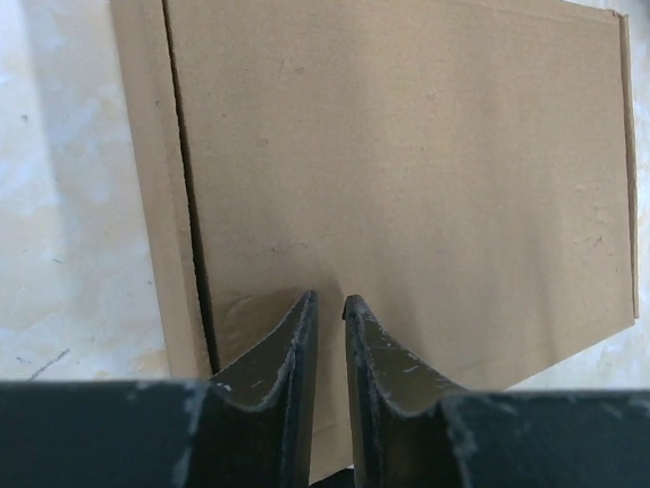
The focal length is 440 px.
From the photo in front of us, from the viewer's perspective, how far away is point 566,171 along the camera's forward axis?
0.215m

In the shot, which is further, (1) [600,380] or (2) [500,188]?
(1) [600,380]

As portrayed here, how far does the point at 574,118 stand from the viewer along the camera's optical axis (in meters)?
0.219

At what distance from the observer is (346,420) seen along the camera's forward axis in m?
0.152

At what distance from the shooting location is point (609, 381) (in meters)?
0.358

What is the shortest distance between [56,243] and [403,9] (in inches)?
6.02

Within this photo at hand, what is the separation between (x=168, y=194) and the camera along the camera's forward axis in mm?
129

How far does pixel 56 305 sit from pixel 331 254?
0.334 ft

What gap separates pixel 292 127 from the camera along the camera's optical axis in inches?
5.58

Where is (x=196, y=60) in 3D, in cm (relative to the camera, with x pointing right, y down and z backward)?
(-3.7, -5.2, -12.7)

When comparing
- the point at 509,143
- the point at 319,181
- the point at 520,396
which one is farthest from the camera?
the point at 509,143

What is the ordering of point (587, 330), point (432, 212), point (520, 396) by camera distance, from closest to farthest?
1. point (520, 396)
2. point (432, 212)
3. point (587, 330)

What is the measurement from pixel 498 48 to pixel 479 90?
0.024m

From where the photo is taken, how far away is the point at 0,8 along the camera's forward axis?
0.490ft

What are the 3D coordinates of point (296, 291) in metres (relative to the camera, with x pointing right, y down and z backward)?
(-0.009, 0.015, -0.142)

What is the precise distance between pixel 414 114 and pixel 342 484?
13.8cm

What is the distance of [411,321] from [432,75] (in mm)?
96

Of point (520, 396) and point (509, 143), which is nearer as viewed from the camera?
point (520, 396)

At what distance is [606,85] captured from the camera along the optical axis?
0.766 feet

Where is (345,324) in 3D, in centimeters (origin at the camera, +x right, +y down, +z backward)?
(0.7, 2.7, -14.9)

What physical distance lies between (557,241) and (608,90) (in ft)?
0.306

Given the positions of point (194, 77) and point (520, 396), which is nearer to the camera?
point (520, 396)

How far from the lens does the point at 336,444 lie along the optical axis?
0.493 ft
